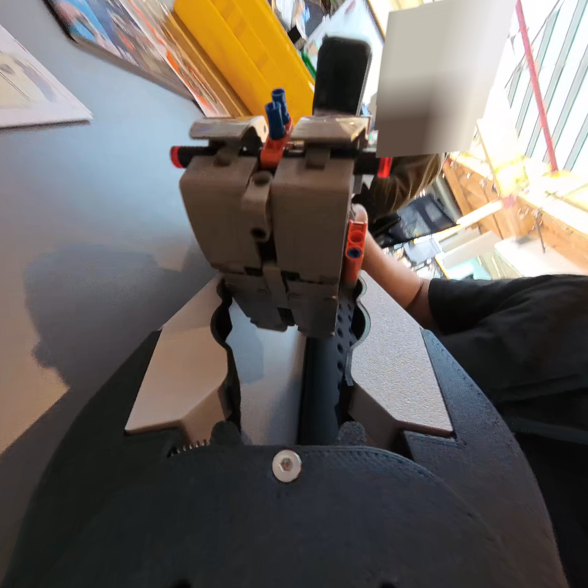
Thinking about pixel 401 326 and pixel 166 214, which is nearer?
pixel 401 326

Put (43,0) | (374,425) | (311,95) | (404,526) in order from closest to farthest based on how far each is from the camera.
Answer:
(404,526) < (374,425) < (43,0) < (311,95)

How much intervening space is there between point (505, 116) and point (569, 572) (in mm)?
7171

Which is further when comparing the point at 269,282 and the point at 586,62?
the point at 586,62

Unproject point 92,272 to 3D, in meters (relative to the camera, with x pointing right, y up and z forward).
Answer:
(-0.099, 0.011, 0.122)

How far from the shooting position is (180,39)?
33.1cm

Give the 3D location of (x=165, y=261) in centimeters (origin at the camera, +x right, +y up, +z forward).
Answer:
(-8.2, 2.1, 15.8)

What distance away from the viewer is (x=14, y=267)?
0.328 feet

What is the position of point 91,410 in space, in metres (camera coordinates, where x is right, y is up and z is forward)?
(-0.053, -0.031, 0.065)

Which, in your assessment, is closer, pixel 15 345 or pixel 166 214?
pixel 15 345

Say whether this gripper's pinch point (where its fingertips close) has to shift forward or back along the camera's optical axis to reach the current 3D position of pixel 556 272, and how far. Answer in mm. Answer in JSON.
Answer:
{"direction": "forward", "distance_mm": 4527}

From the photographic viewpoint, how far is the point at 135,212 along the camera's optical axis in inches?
6.19

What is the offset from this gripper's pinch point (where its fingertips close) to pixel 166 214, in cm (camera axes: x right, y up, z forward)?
(-9.1, 4.2, 2.4)

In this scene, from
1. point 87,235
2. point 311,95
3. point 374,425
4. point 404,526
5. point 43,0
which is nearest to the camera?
point 404,526

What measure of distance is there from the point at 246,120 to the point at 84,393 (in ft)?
0.396

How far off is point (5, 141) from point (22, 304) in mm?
86

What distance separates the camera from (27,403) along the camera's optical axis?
0.087m

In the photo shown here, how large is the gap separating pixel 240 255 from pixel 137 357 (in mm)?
48

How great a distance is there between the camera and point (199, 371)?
7.5 centimetres

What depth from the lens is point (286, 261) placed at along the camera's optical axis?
8.9cm

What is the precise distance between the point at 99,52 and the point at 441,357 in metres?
0.318

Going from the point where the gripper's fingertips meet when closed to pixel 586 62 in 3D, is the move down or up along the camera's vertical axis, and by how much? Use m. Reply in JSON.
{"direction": "up", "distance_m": 3.977}

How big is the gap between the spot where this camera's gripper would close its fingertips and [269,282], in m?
0.052

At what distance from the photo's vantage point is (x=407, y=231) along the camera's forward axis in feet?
4.191

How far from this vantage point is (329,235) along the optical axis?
0.076 m

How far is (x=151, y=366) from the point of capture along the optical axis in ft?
0.251

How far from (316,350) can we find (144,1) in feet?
1.495
